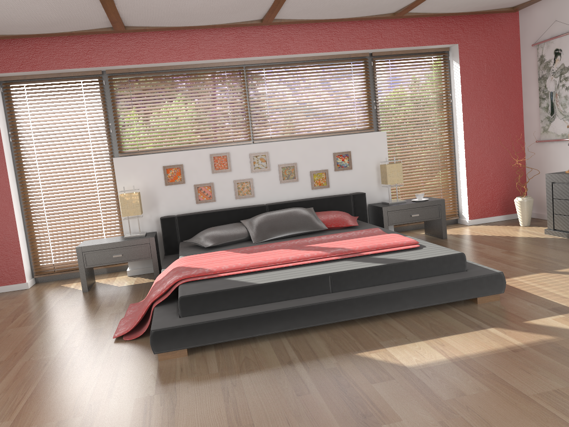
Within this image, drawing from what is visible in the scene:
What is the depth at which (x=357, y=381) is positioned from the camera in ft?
7.39

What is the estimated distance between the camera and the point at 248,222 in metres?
4.62

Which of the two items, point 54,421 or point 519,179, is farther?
point 519,179

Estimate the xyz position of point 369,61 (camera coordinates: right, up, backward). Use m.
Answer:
(0.97, 1.73, -5.64)

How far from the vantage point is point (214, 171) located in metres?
5.09

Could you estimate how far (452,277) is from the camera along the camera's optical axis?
3.09m

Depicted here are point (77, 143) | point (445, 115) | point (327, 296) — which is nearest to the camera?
point (327, 296)

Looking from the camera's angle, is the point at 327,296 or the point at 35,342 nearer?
the point at 327,296

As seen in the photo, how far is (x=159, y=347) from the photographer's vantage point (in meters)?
2.70

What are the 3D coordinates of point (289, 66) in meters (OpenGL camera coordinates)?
(0.05, 1.62, -5.44)

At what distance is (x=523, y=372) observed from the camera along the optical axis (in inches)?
85.7

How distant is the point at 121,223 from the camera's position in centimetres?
521

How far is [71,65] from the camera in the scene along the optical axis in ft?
15.8

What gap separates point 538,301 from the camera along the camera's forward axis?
120 inches

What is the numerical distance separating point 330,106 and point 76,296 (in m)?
3.29

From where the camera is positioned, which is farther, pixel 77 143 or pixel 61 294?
pixel 77 143

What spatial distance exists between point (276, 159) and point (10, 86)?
275cm

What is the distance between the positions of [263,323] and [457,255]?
4.43 ft

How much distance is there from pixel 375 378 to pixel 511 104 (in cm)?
470

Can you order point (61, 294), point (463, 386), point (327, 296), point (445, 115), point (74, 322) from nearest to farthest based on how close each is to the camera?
point (463, 386) → point (327, 296) → point (74, 322) → point (61, 294) → point (445, 115)

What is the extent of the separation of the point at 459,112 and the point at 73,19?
4.17 metres

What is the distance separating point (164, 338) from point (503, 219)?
466 centimetres

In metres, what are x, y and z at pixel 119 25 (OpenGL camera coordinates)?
(-1.48, 1.69, -4.44)
